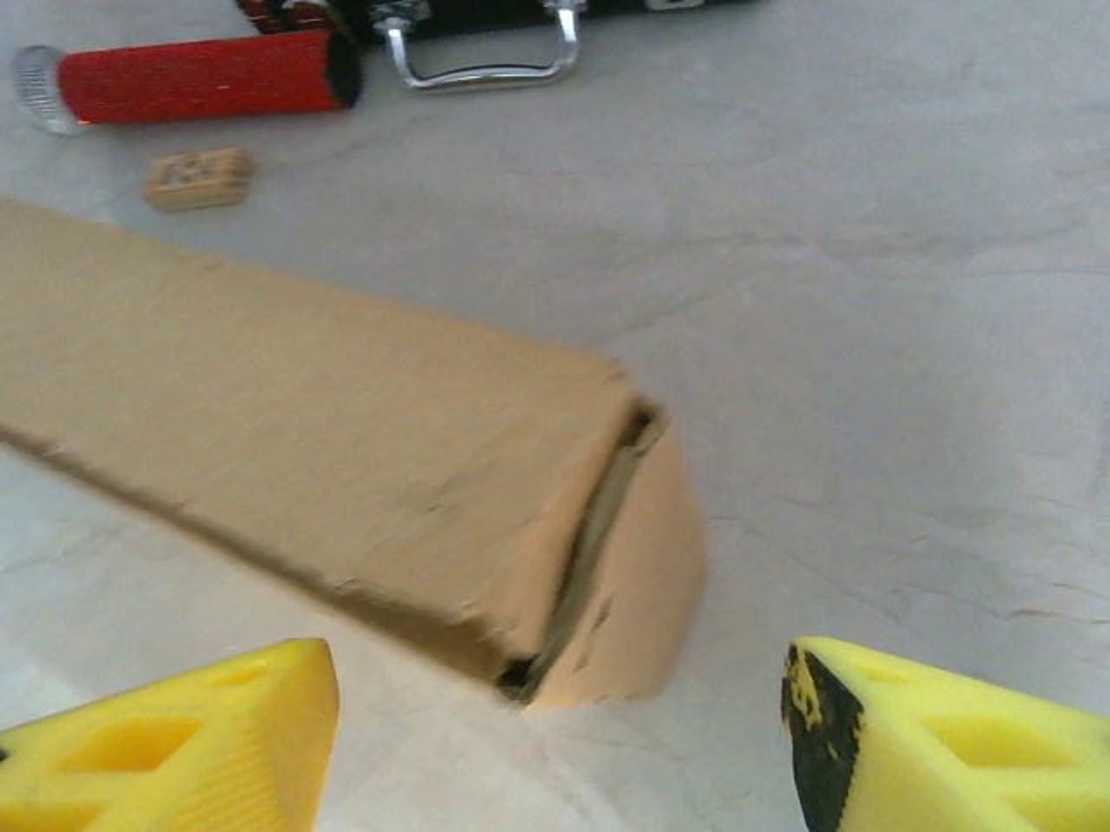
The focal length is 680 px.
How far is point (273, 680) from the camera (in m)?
0.077
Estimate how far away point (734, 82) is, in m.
0.320
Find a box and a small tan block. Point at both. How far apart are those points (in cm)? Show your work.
Box: at (313, 451), depth ~ 10.6 cm
Small tan block: at (196, 175), depth ~ 37.9 cm
Offset across the image ~ 21.4 cm
Depth offset = 37.9 - 10.6 = 27.3 cm
Total distance = sqrt(offset across the image**2 + depth offset**2) = sqrt(21.4**2 + 27.3**2) = 34.7 cm
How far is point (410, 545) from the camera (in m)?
0.093
